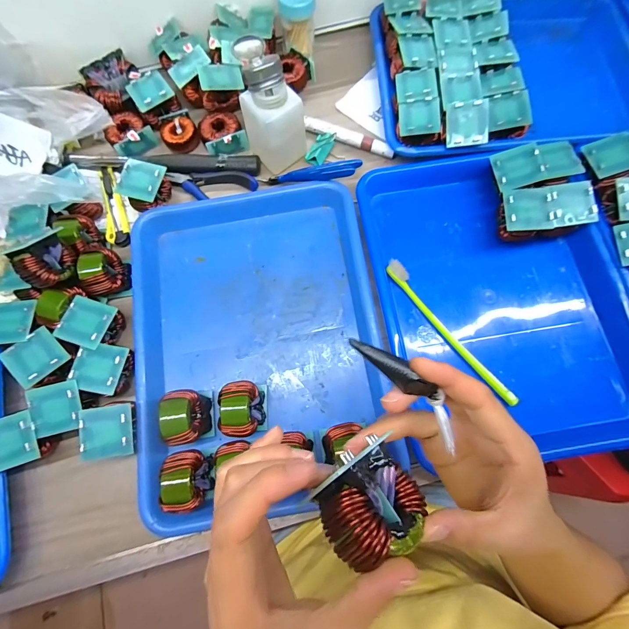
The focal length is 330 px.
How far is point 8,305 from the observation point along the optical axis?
1.102 feet

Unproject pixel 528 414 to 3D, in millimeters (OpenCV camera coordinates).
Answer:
(215, 101, 335)

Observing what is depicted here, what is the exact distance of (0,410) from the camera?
32.8 centimetres

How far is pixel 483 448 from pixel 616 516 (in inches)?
49.52

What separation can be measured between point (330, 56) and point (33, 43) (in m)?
0.370

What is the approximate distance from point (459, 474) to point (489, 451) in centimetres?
3.9

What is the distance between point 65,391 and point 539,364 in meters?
0.466

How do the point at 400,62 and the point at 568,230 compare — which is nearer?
the point at 568,230

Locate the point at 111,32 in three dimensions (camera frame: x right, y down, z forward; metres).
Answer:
(-0.253, -0.352, 0.416)

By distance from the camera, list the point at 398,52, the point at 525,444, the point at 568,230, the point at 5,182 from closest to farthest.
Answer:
the point at 525,444 < the point at 5,182 < the point at 568,230 < the point at 398,52

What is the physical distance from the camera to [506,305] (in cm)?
36.5

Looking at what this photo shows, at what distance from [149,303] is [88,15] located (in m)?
0.360

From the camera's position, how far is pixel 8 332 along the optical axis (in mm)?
327

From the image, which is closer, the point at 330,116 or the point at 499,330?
the point at 499,330

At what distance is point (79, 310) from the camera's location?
1.089ft

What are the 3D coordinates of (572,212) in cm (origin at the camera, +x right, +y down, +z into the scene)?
(26.8, -10.6, 34.7)

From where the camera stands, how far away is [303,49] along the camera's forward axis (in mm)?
456

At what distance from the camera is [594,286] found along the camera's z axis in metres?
0.359

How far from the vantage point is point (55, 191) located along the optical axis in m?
0.348

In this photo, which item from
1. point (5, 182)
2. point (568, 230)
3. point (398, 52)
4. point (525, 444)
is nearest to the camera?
point (525, 444)

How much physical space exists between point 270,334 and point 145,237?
0.180m

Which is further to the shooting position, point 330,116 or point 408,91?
point 330,116

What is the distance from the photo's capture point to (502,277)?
37.8 cm
